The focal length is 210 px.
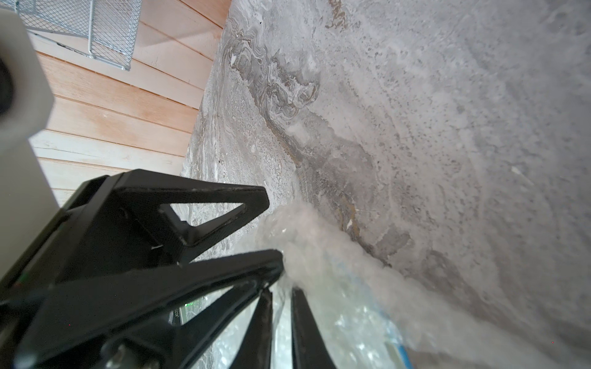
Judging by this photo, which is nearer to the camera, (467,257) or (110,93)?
(467,257)

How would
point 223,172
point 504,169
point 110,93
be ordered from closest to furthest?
point 504,169 < point 223,172 < point 110,93

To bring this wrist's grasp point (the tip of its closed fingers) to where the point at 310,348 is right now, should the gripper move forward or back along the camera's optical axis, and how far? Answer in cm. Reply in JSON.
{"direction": "back", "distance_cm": 3.4}

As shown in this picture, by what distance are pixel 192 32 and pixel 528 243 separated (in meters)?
0.56

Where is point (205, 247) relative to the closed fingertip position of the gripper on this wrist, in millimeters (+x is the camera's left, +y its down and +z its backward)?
(51, -11, -40)

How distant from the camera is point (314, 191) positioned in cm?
18.4

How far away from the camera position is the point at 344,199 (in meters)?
0.16

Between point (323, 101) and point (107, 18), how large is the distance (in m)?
0.39

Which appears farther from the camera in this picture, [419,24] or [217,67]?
[217,67]

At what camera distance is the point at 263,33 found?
28.1 centimetres

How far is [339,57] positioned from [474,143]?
12.0 cm

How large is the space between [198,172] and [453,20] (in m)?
0.41

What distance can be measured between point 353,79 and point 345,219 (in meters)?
0.10

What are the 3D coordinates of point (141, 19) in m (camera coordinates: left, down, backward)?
(0.272, -0.291, -0.395)

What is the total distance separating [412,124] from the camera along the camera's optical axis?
128 millimetres

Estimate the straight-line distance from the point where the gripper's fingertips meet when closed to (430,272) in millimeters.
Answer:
83

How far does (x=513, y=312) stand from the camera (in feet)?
0.30

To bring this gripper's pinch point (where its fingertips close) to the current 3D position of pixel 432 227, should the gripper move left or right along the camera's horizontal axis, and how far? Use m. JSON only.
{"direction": "right", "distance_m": 0.083}

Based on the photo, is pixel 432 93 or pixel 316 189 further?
pixel 316 189

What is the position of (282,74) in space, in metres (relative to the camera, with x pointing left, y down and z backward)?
(0.001, -0.116, -0.239)

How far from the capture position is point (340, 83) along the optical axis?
17.4 cm

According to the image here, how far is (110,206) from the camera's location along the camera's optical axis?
0.334ft

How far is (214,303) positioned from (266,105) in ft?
0.71

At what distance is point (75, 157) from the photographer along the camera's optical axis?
1.547ft

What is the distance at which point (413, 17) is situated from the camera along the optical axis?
0.13m

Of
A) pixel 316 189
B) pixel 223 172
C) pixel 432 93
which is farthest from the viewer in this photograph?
pixel 223 172

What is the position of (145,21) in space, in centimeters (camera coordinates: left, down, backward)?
(26.7, -29.0, -39.9)
